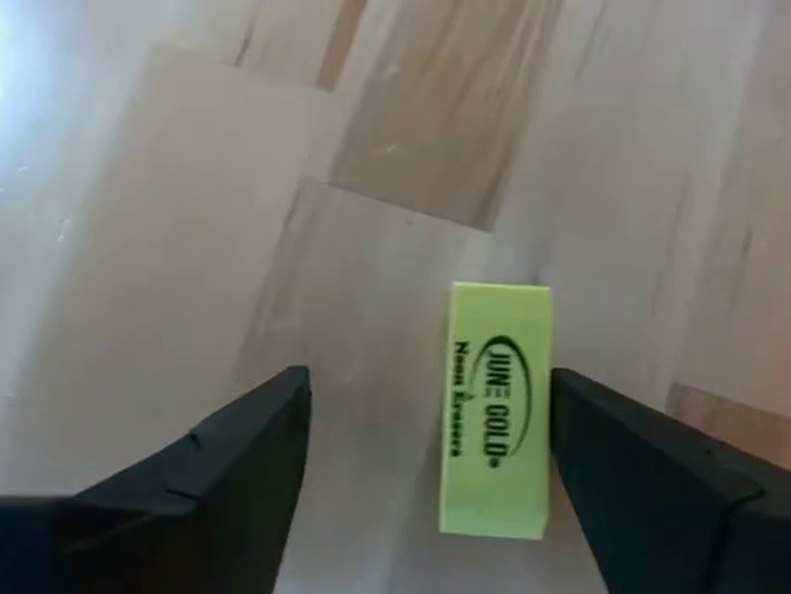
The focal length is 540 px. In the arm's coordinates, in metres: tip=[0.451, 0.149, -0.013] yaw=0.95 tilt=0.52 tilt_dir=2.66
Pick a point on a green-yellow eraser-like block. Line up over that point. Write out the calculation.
Green-yellow eraser-like block: at (498, 352)
Going straight down, the gripper lands at: (440, 395)
Error right in the image ≈ 0.011 m
Error up in the image ≈ 0.008 m
Image right, in the arm's axes = (cos(yaw), sin(yaw)) = (cos(0.95), sin(0.95)) = (0.582, 0.813)
Image up, in the arm's axes = (-sin(yaw), cos(yaw)) = (-0.813, 0.582)
Move = error right × image right + error up × image up = 0.011 × (0.582, 0.813) + 0.008 × (-0.813, 0.582) = (0.000, 0.014) m
New position = tip + move = (0.451, 0.149) + (0.000, 0.014) = (0.451, 0.163) m
Length of the move = √(0.000² + 0.014²) = 0.014 m
Already lined up (within 0.02 m)? 0.014 < 0.02, so yes
